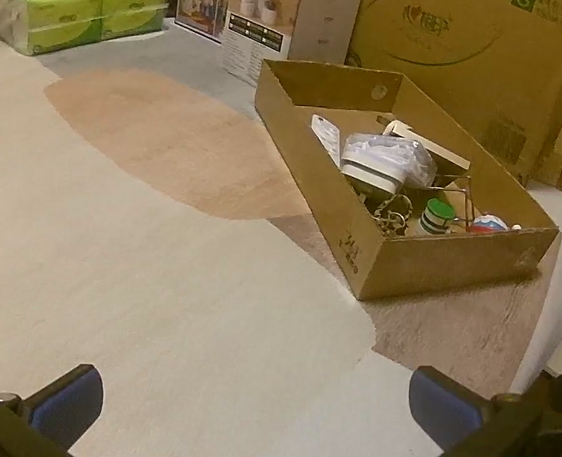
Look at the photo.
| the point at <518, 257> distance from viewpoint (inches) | 16.2 |
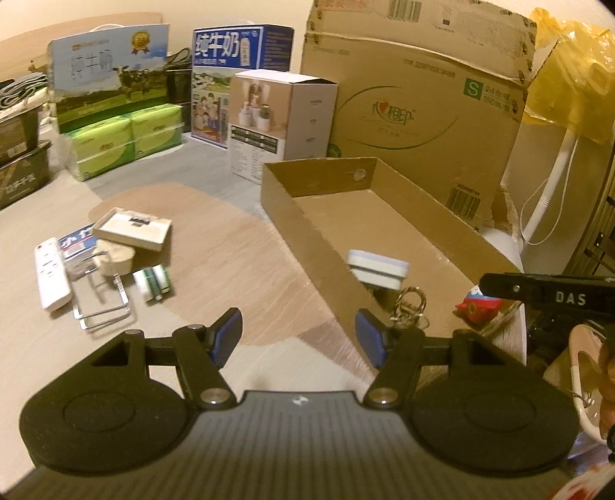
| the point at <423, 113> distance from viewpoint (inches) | 15.4 |
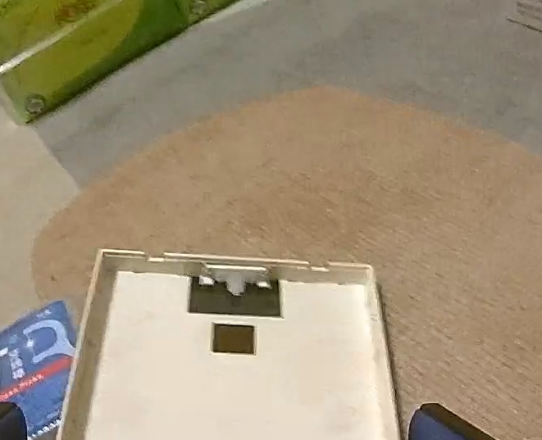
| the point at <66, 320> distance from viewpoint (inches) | 7.2 |
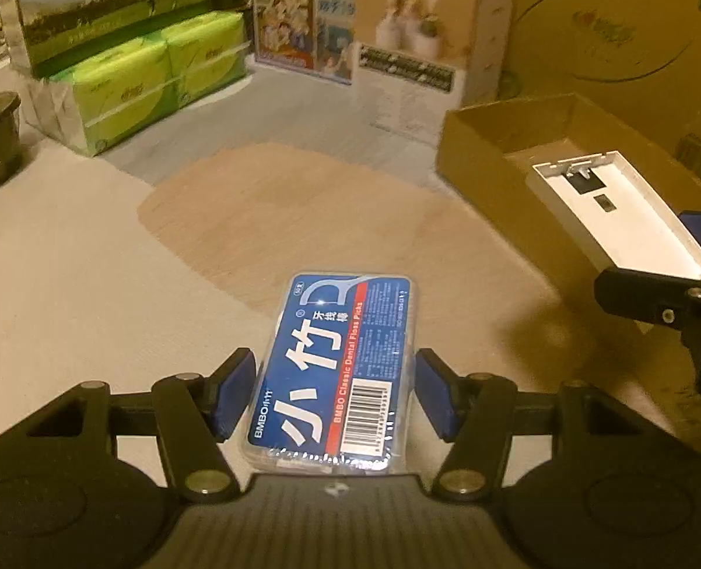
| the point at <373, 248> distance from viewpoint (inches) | 13.1 |
